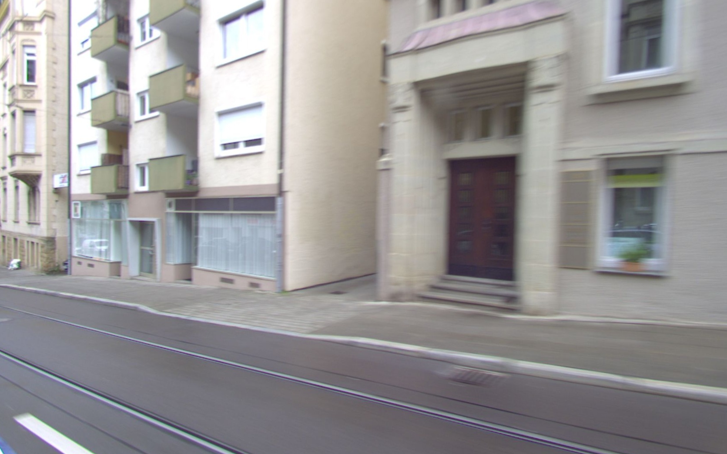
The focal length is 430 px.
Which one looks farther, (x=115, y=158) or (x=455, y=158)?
(x=115, y=158)

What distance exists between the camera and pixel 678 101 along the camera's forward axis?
256 inches

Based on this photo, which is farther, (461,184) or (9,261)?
(9,261)

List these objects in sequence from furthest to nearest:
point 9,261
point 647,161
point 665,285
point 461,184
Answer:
point 9,261 > point 461,184 > point 647,161 > point 665,285

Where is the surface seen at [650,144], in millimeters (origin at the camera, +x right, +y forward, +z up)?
(4164, 6573, 1170)

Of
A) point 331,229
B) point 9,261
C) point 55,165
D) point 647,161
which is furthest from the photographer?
point 9,261

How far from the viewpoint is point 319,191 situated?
11893 millimetres

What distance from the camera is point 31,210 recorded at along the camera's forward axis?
24.0 metres

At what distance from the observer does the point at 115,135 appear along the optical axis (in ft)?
57.2

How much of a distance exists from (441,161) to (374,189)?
5.11 m

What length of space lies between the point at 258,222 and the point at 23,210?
2199cm

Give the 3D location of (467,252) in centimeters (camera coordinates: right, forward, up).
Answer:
(214, 910, -52)

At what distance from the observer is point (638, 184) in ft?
23.7

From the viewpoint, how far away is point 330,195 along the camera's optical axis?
12.3 metres

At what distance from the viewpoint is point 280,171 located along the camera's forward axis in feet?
35.7

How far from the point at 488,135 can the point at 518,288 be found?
296 cm

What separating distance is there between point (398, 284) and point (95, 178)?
13.9 metres

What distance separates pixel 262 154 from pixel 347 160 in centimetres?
264

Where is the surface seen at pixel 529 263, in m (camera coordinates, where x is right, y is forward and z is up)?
(2.77, 7.45, -0.60)

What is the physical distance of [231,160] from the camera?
12239mm

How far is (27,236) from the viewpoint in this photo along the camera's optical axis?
2440 centimetres

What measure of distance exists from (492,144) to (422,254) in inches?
97.5

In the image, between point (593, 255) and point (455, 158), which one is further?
point (455, 158)
